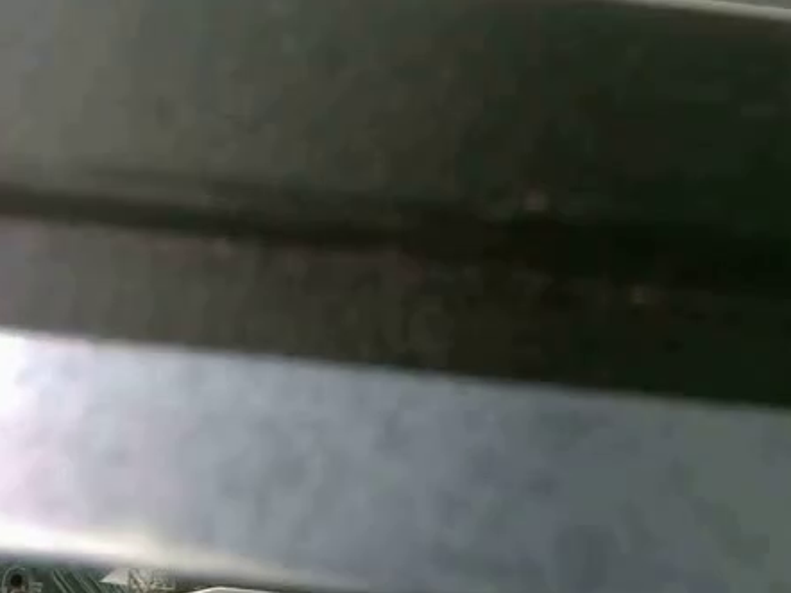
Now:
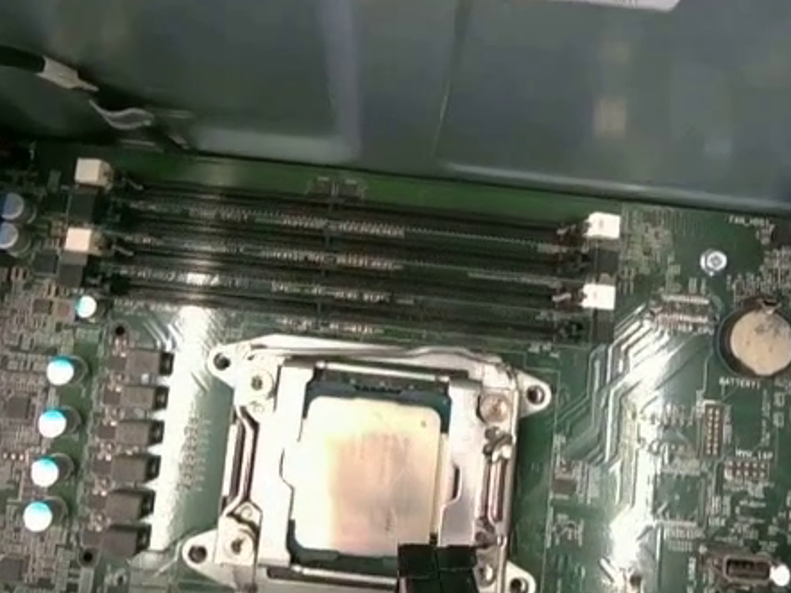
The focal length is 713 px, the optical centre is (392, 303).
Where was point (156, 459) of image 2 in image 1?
out of view
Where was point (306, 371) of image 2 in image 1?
out of view
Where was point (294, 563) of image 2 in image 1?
out of view
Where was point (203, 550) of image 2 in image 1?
out of view
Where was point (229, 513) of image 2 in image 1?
out of view
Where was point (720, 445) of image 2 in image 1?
out of view
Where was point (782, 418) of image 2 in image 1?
out of view
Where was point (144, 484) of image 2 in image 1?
out of view
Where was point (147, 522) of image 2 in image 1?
out of view
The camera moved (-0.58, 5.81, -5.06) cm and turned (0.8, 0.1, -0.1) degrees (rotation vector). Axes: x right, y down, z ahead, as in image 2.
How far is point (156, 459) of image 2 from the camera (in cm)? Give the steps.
Match in image 1: out of view, so can't triangulate
Depth by eye ≈ 20.7 cm
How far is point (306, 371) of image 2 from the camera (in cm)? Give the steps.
Match in image 1: out of view, so can't triangulate
Depth by eye ≈ 20.6 cm
